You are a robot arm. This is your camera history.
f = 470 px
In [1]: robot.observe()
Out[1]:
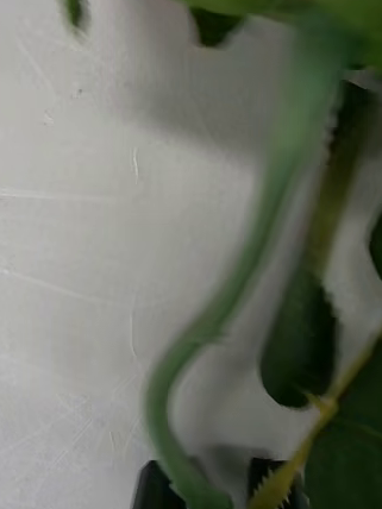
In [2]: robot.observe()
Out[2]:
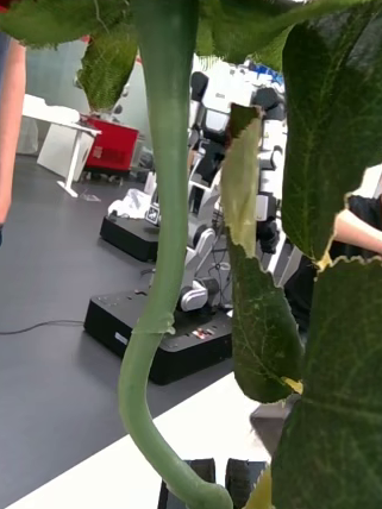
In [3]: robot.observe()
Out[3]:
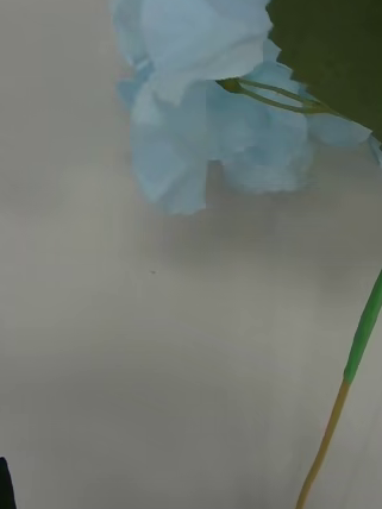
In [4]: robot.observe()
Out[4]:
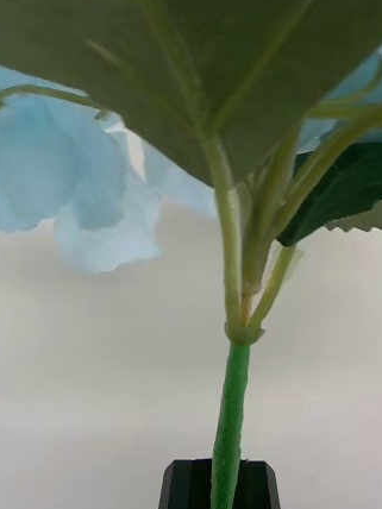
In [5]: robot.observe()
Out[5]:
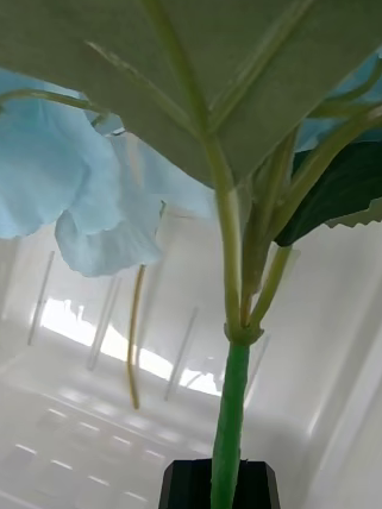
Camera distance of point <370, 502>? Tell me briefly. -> 32.7 centimetres from the camera.
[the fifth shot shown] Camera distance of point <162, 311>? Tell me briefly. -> Point <162, 311> sits about 32.5 centimetres away.
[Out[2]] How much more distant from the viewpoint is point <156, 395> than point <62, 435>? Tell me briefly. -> Looks like 38.2 centimetres.
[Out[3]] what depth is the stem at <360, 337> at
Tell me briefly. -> It's roughly 19.3 centimetres from the lens.
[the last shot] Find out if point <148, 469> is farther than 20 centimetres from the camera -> yes
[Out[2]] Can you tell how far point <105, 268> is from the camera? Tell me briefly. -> About 346.0 centimetres.
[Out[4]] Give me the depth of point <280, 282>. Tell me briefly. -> It's roughly 25.4 centimetres from the lens.
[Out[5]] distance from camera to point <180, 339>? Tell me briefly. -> Roughly 32.7 centimetres.
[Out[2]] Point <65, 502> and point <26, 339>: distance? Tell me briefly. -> Approximately 187.1 centimetres.
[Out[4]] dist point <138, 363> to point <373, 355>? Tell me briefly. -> Looks like 14.2 centimetres.
